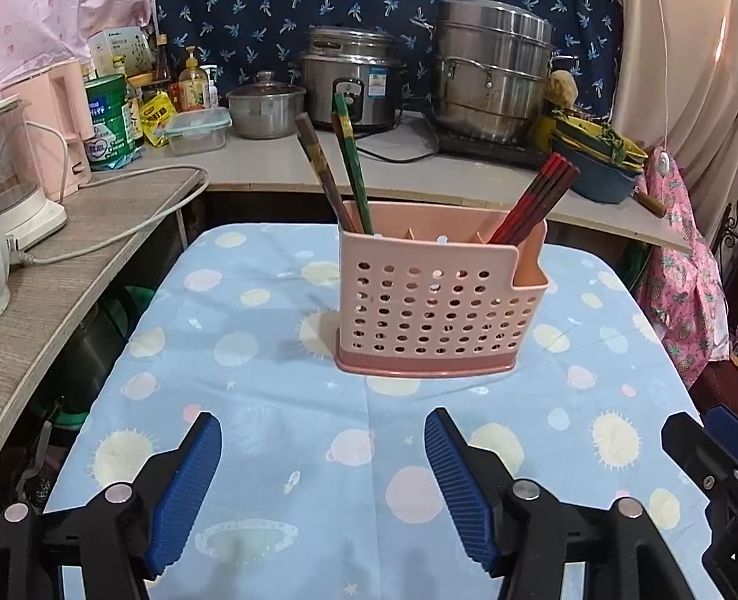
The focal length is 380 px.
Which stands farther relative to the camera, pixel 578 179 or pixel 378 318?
pixel 578 179

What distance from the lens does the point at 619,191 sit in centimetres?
70.3

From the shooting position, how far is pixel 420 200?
643 millimetres

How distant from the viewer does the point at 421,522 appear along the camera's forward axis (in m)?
0.25

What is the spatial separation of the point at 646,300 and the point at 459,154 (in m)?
0.61

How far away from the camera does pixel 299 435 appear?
0.983ft

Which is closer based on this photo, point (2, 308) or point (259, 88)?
point (2, 308)

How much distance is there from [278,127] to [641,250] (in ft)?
3.13

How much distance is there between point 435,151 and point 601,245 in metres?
0.46

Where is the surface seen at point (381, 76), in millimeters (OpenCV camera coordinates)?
(43, -517, 783)

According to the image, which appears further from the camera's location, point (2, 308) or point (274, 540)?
point (2, 308)

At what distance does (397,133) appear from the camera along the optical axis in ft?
2.97

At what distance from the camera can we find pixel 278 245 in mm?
525

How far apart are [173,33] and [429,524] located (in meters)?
1.35

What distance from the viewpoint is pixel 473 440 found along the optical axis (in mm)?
308

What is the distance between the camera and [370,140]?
827mm

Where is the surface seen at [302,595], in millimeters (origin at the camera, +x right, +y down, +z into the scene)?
(-38, 198, 198)

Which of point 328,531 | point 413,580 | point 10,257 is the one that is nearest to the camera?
point 413,580

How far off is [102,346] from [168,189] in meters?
0.27

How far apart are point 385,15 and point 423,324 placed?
3.267 ft

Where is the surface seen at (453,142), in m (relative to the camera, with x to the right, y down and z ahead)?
(0.192, -0.342, 0.775)

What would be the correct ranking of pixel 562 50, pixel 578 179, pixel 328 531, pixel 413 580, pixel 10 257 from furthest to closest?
pixel 562 50
pixel 578 179
pixel 10 257
pixel 328 531
pixel 413 580

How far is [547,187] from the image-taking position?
259mm
